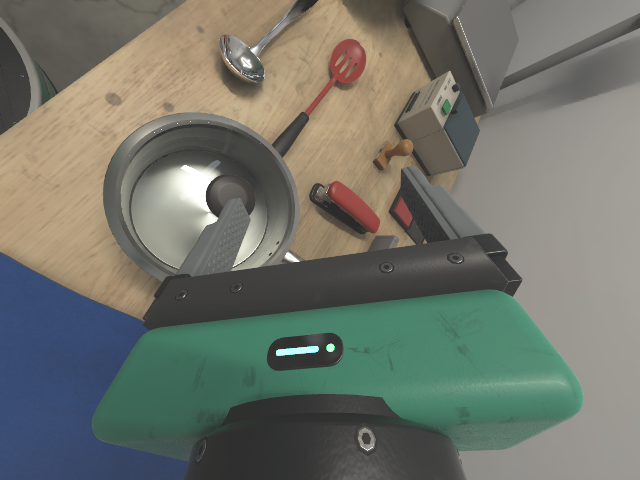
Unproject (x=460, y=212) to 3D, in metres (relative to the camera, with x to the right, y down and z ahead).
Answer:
(0.064, -0.013, 0.104)

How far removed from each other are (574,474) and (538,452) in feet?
0.104

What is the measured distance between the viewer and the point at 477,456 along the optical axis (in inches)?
13.04

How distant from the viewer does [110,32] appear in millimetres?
925

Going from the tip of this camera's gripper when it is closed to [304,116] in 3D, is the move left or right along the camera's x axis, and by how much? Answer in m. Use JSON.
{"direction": "left", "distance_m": 0.026}

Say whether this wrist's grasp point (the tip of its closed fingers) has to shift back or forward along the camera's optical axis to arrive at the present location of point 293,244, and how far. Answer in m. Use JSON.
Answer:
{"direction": "forward", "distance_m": 0.225}

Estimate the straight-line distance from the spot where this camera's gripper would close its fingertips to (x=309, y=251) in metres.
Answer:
0.249

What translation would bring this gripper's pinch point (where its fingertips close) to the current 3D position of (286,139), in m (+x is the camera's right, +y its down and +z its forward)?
(-0.053, -0.128, 0.199)

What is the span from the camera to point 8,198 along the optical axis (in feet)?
0.715

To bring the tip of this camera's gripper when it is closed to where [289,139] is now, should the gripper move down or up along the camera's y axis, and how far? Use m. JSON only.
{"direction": "up", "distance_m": 0.129}

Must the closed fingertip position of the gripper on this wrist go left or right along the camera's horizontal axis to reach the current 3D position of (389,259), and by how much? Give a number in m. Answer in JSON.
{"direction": "right", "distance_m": 0.023}

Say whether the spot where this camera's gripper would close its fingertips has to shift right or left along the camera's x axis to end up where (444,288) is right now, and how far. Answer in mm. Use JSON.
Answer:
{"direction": "right", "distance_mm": 34}

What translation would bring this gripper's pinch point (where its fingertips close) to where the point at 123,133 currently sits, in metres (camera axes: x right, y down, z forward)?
(-0.228, -0.092, 0.102)

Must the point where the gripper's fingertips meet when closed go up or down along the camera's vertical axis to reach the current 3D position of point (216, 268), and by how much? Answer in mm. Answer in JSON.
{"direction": "down", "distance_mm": 46}

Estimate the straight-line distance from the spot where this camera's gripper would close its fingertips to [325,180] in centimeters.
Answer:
27.2

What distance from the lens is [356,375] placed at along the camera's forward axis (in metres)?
0.050

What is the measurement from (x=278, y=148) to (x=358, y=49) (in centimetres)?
28.6

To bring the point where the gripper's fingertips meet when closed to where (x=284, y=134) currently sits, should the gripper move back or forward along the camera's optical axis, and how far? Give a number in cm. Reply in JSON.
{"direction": "forward", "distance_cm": 19.9}

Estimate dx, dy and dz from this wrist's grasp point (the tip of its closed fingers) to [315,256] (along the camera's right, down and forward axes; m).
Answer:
(-0.008, 0.061, 0.250)
